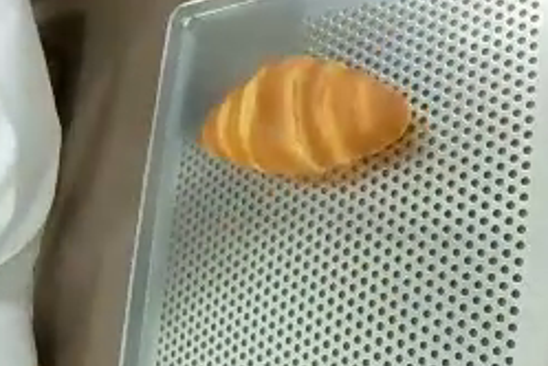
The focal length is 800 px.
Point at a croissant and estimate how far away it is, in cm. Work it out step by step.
Location: (309, 117)
Edge pixels: (305, 58), (305, 175)
Size in the image = 175 - 58 = 117 px
Actual size: about 6.6 cm
Depth = focal length * actual size / size in the image = 800 * 6.6 / 117 = 45.1 cm
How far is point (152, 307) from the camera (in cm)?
54.2
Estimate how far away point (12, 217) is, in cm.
49.7
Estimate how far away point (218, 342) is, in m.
0.500
